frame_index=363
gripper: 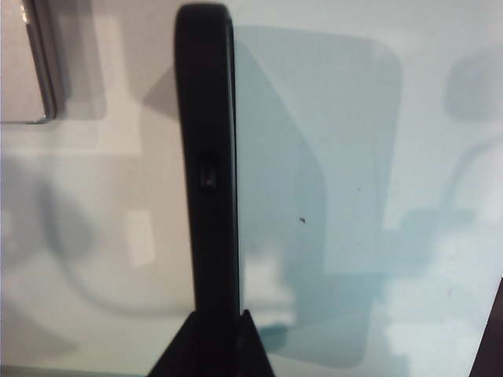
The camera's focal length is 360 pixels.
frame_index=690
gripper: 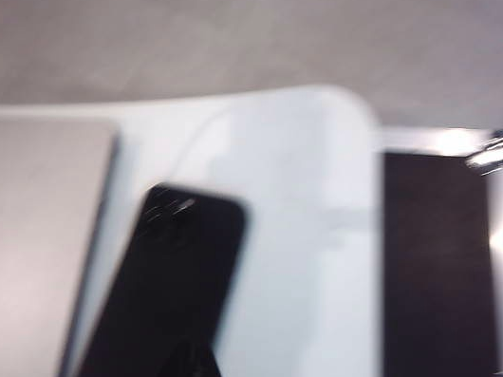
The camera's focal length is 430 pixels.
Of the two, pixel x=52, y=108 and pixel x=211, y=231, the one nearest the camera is pixel x=211, y=231.
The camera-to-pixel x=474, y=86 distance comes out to 0.35 meters.
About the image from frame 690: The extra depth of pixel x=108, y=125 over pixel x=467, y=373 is 0.06 meters.
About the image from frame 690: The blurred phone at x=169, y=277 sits 0.28 meters from the camera.
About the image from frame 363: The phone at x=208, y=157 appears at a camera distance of 0.07 meters.
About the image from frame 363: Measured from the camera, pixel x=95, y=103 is 0.15 meters away.
